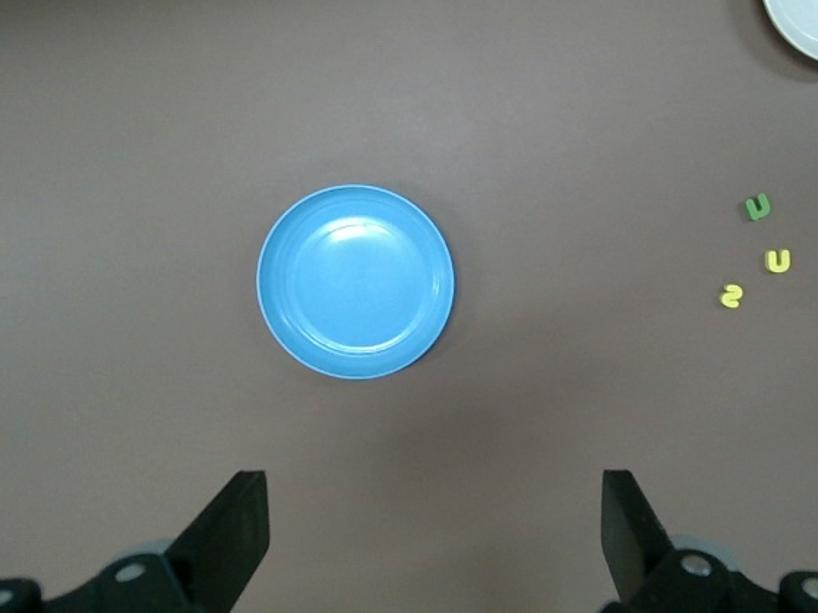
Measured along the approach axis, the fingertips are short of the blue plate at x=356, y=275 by 42.8cm.
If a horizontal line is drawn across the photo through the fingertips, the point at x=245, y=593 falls below it.
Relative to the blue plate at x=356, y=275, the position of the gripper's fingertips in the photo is lower.
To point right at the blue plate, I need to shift 11.1cm left and 1.7cm up.
